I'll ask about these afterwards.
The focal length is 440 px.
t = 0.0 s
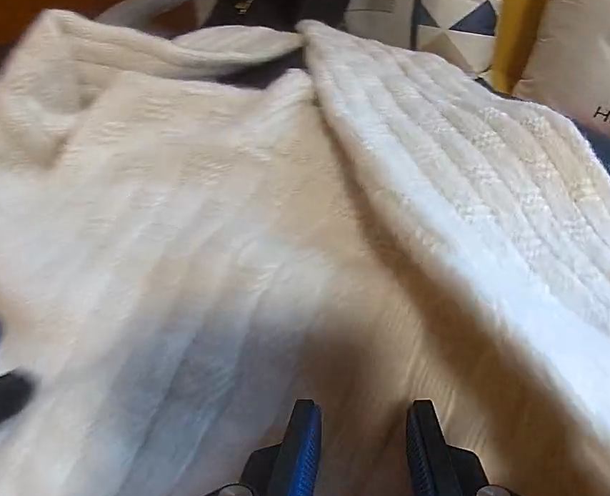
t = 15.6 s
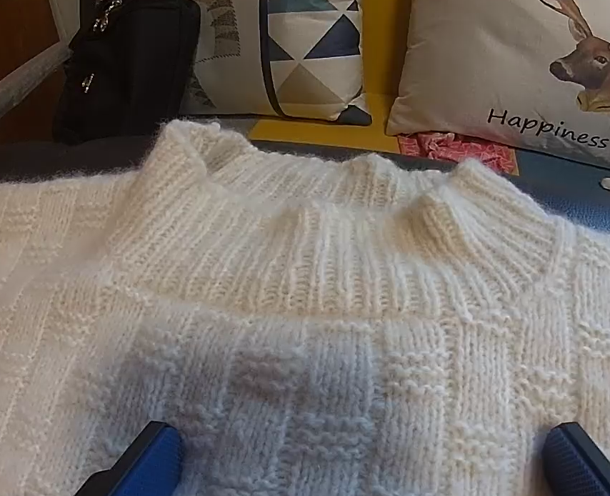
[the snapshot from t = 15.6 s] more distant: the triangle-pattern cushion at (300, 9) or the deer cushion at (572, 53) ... triangle-pattern cushion
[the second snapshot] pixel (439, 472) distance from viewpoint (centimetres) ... 9.7
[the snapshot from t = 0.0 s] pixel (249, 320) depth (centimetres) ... 15.6
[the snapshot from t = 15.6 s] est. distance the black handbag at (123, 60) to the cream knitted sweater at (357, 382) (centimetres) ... 58.0
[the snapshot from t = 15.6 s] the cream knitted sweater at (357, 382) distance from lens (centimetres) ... 11.7
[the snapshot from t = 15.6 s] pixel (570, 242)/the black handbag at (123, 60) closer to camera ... pixel (570, 242)
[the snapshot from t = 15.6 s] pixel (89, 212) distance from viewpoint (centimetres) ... 17.7
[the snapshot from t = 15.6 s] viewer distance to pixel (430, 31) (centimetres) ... 51.4
